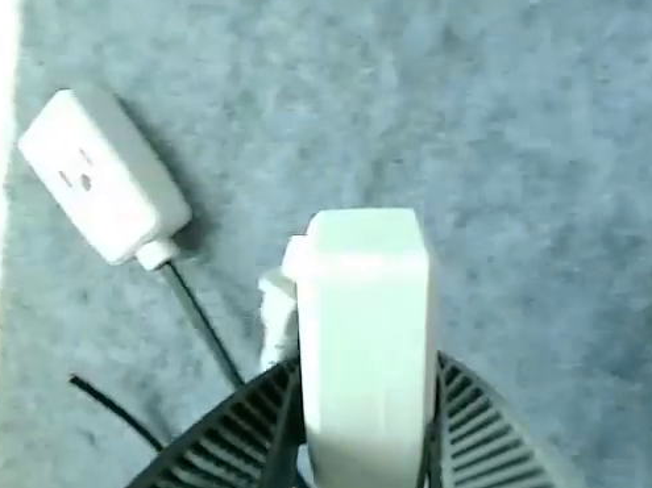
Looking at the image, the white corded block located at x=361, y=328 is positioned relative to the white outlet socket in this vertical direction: down.
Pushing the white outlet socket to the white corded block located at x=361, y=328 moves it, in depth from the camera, closer
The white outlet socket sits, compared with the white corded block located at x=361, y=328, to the left in the photo.
